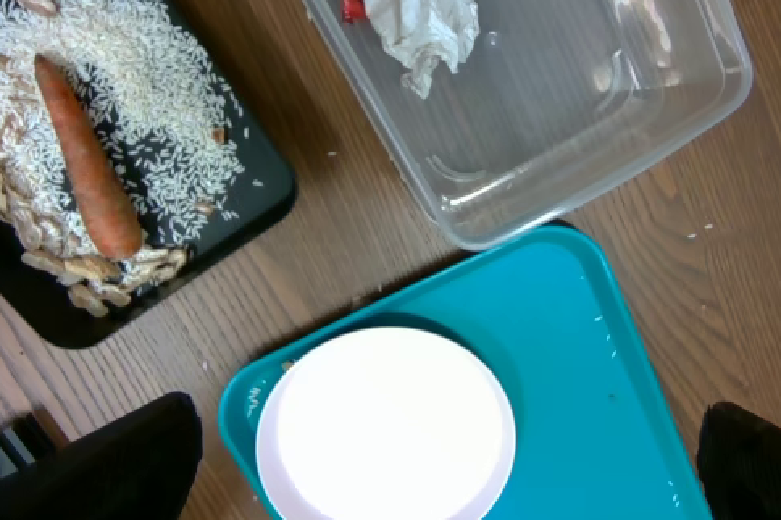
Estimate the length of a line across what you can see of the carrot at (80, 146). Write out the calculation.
Real size ≈ 12.7 cm
Endpoints: (46, 59), (125, 257)
Apparent size = √((125 - 46)² + (257 - 59)²) = 213 px
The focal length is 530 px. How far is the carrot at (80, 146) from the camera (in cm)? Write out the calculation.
Depth = focal length × real size / apparent size = 530 × 12.7 / 213 = 31.6 cm
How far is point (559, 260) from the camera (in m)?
0.39
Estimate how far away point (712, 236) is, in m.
0.40
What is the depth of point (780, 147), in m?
0.40
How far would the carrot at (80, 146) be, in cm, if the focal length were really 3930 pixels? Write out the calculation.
Depth = focal length × real size / apparent size = 3930 × 12.7 / 213 = 234.3 cm
